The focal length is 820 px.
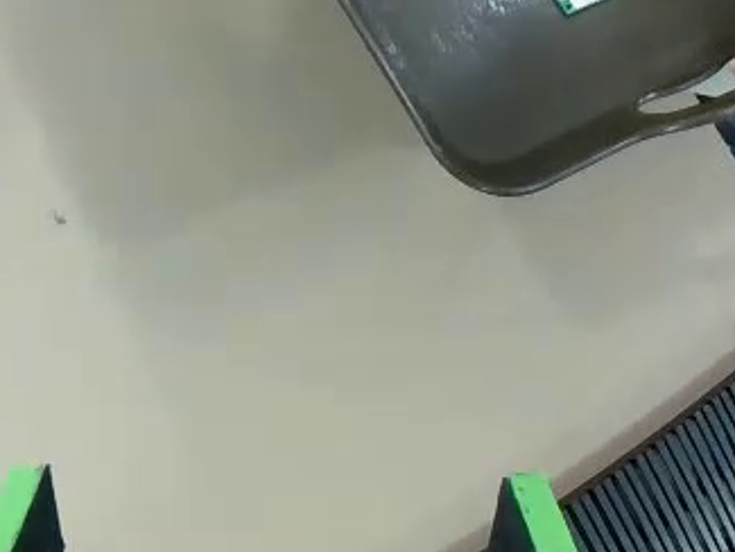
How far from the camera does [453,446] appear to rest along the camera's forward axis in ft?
1.469

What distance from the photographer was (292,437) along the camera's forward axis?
0.436 meters

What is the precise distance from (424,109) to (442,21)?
4.3 cm

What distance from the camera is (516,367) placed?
0.464m

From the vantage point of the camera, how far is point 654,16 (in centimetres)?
34.9

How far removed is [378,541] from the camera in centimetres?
43.0

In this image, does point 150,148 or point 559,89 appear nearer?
point 559,89

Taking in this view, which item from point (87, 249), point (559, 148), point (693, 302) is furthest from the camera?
point (693, 302)

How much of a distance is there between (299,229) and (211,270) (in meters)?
0.056

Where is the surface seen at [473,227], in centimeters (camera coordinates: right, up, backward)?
(6.4, 2.9, -47.8)

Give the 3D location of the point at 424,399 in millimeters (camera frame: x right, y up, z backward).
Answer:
(32, -69, -451)

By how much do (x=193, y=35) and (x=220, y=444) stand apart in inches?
9.81

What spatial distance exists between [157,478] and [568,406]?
23.8 centimetres

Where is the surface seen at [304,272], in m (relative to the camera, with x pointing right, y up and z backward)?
(-0.036, 0.002, -0.457)

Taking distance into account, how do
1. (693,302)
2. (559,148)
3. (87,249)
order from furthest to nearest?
(693,302) > (87,249) > (559,148)

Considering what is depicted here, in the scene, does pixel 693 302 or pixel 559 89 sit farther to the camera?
pixel 693 302

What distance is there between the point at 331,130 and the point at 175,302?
0.454 feet

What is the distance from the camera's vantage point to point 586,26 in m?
0.343

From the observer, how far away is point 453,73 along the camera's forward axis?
0.328 meters

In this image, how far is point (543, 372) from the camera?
46.6 centimetres

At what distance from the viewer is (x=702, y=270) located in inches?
19.60

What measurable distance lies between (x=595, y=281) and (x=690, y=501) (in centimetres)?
14.4

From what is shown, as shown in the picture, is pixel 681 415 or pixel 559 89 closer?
pixel 559 89
